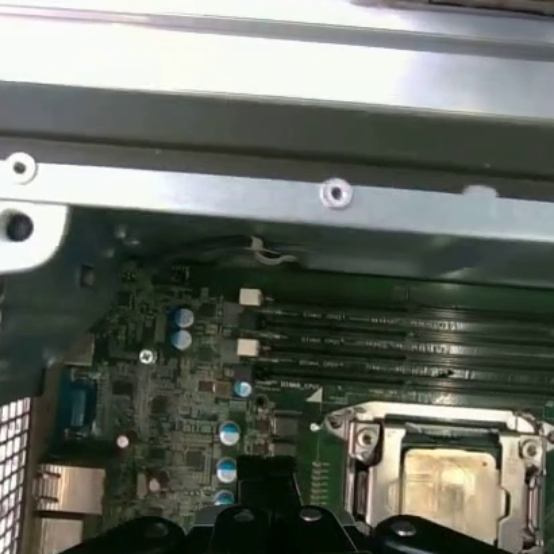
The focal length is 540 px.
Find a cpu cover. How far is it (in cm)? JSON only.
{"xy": [438, 419], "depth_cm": 22.6}
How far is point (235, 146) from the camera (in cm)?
8.3
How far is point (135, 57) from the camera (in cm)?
26.4
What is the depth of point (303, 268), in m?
0.231
